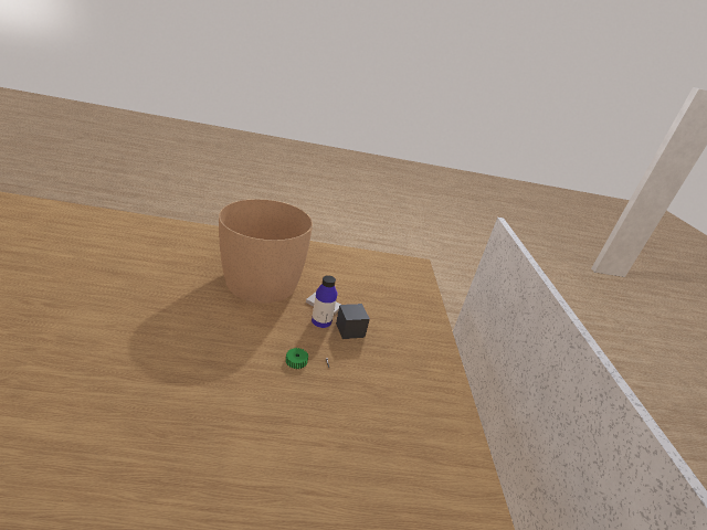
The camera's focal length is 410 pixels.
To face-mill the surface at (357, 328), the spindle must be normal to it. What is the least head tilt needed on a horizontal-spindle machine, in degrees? 0°
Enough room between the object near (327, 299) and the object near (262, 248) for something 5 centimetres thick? yes
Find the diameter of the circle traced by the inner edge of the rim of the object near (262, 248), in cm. 22 centimetres
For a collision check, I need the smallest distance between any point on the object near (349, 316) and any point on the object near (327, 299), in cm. 1 centimetre
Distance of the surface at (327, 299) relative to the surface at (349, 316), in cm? 6 centimetres
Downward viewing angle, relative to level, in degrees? 31°
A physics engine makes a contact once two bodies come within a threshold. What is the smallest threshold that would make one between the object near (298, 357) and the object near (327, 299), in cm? 10 centimetres
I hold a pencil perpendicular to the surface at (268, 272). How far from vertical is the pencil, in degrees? 85°
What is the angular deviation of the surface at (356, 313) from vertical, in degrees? 90°
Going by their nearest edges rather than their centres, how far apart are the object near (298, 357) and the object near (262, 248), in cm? 17 centimetres
